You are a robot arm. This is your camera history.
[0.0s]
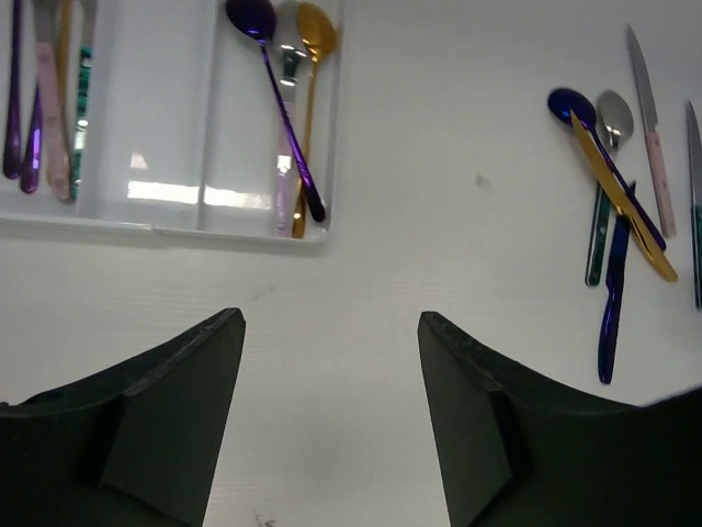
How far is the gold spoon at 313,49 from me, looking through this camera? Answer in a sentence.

The gold spoon at 313,49 appears at a camera distance of 35.6 cm.

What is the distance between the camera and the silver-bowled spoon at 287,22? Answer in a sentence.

The distance between the lens and the silver-bowled spoon at 287,22 is 35.5 cm.

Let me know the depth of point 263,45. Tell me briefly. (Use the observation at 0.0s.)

The distance between the lens and point 263,45 is 35.5 cm.

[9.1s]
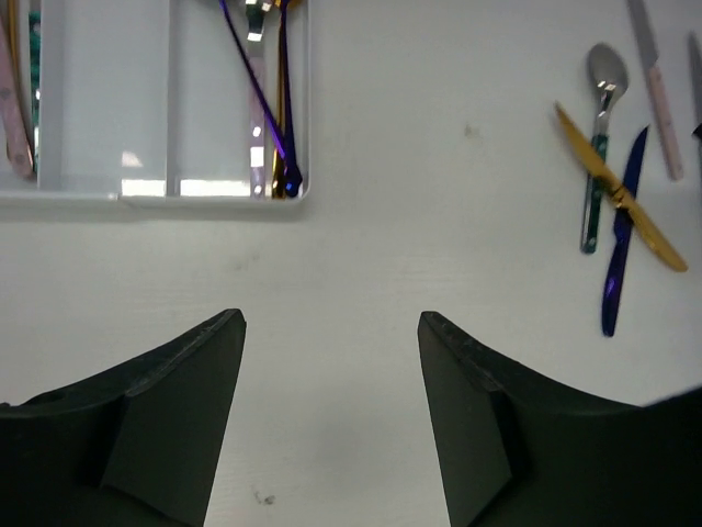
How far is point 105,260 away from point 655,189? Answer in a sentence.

The direct distance between point 105,260 and point 655,189 works out to 50.7 cm.

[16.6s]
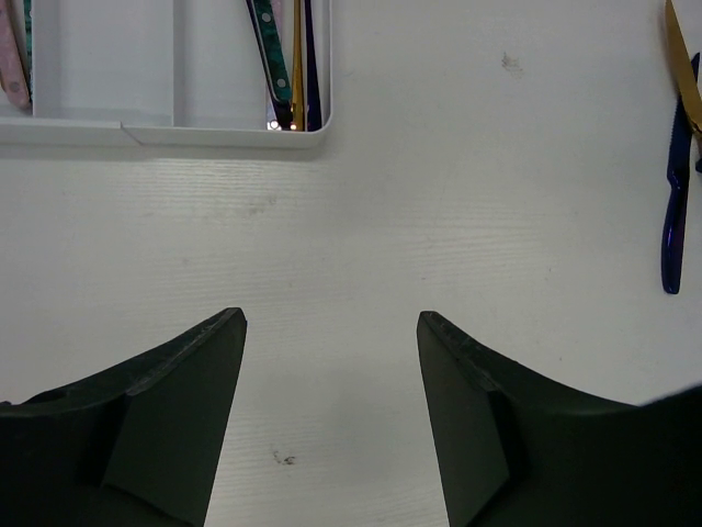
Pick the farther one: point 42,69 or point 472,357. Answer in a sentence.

Out of point 42,69 and point 472,357, the one further from the camera is point 42,69.

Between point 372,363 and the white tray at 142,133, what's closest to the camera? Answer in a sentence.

Looking at point 372,363 and the white tray at 142,133, what sits nearer the lens is the white tray at 142,133.

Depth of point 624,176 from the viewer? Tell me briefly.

The photo places point 624,176 at a depth of 36.0 cm.

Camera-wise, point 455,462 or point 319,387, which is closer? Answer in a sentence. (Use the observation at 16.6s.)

Point 455,462 and point 319,387 differ in depth, and the closer of them is point 455,462.

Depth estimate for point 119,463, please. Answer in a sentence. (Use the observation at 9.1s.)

Relative to the camera, point 119,463 sits at a depth of 7.0 cm.

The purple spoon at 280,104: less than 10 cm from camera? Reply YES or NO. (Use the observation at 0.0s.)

NO

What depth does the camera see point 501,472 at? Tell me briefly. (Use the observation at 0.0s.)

In camera coordinates, point 501,472 has a depth of 7.2 cm.

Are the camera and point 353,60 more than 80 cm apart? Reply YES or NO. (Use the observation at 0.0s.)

NO

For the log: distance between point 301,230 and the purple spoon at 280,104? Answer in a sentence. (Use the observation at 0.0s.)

From point 301,230 to the purple spoon at 280,104 it is 10.6 cm.

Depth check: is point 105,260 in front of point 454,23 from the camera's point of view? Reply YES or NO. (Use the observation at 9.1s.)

YES

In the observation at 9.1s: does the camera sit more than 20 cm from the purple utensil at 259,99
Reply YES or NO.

YES

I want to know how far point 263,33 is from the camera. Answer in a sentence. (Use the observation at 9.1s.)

From where the picture was taken, point 263,33 is about 34.4 cm away.

